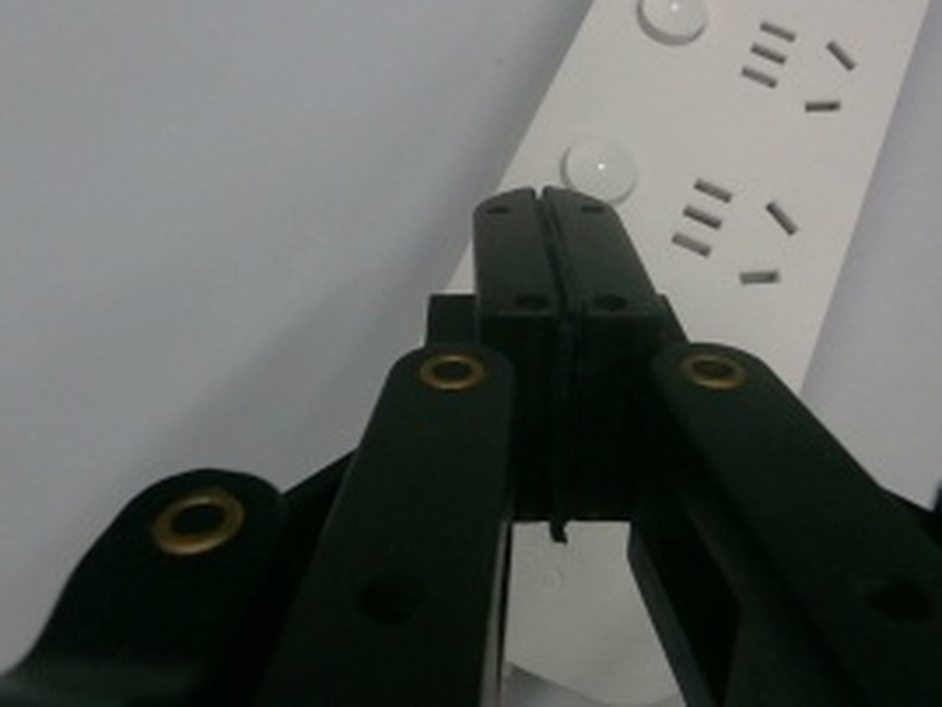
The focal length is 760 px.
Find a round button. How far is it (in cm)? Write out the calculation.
Position in the image: (600, 169)
Opposite edges: (564, 156), (637, 180)
Size in pixels = sqrt((637 - 564)^2 + (180 - 156)^2) = 77 px
Real size ≈ 1.6 cm
Distance from the camera = focal length * real size / size in pixels = 760 * 1.6 / 77 = 15.8 cm
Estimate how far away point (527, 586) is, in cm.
13.0
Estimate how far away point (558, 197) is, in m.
0.114
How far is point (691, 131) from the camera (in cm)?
15.8
